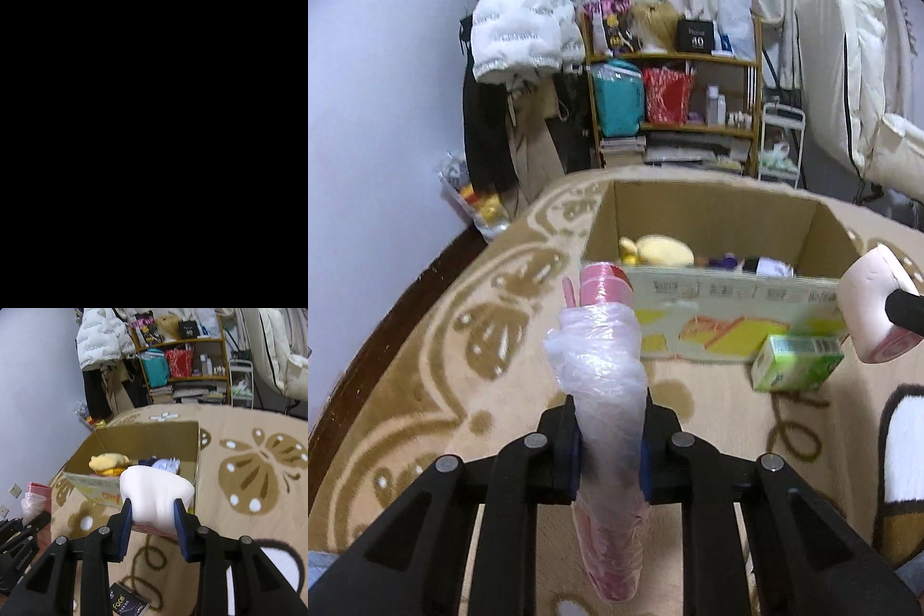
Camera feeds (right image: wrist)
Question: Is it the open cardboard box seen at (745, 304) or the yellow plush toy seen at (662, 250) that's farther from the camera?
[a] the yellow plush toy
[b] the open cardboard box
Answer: a

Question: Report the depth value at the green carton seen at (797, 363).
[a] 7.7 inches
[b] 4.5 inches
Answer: a

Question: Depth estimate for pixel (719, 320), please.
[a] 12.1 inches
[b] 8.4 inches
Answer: b

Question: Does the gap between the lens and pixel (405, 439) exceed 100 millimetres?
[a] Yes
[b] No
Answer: a

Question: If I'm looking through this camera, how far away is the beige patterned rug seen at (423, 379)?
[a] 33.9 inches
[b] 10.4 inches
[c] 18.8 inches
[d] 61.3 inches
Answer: b

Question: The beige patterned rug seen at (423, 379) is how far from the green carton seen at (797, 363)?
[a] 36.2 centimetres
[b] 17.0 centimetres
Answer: a

